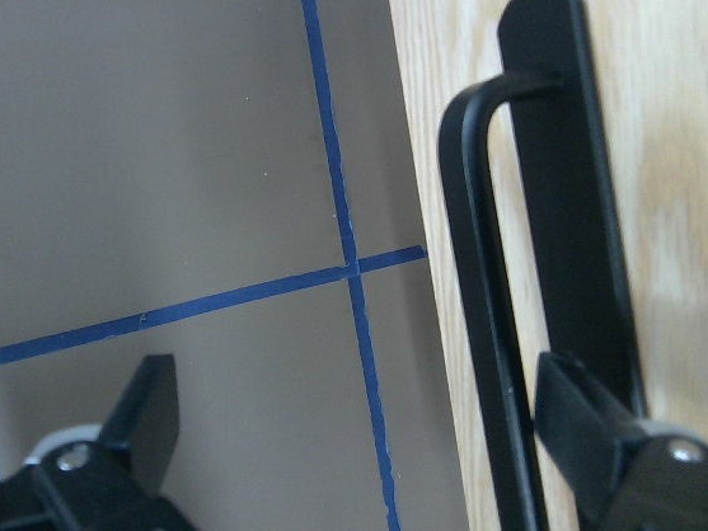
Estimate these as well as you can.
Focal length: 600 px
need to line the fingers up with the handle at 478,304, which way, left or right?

right

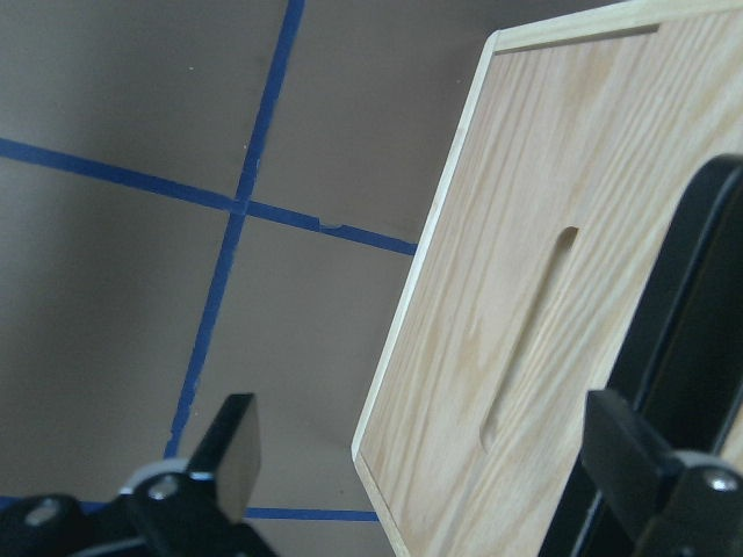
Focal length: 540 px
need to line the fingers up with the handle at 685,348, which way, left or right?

right

